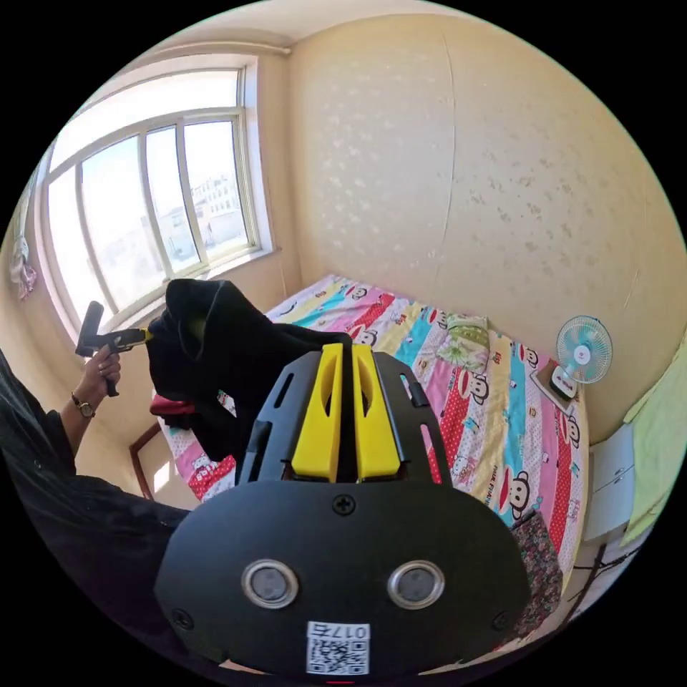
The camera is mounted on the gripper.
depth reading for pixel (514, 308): 936 millimetres.
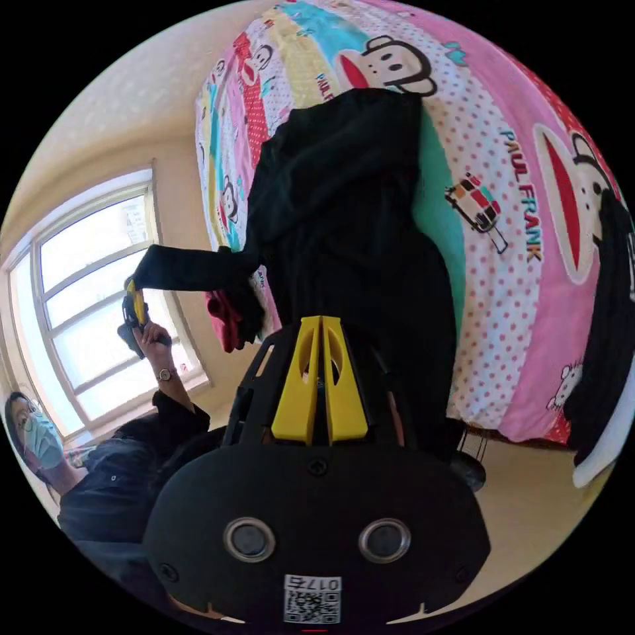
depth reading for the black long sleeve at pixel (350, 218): 249 millimetres.
